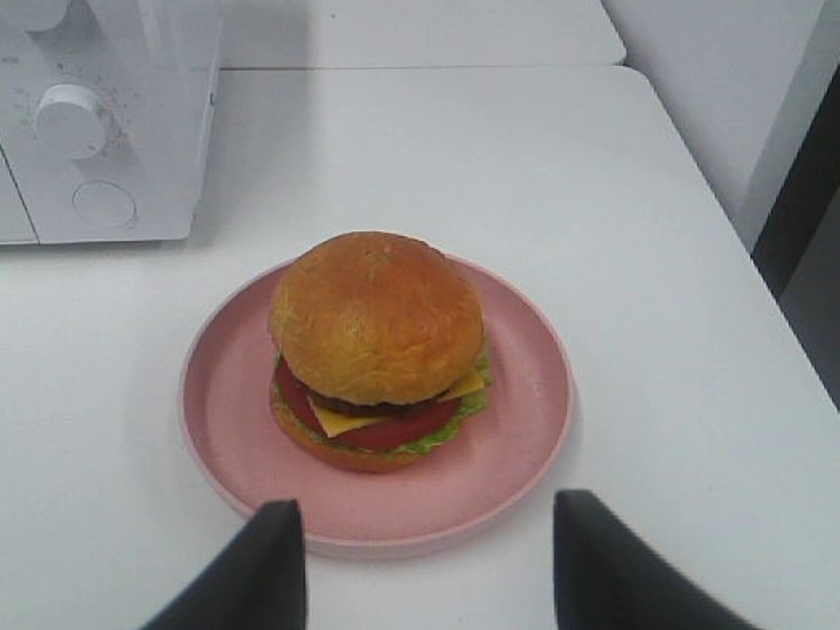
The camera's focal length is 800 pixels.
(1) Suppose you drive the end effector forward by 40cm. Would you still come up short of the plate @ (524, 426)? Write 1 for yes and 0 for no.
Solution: 0
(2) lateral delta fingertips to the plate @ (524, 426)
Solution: Roughly 2.5in right for the plate @ (524, 426).
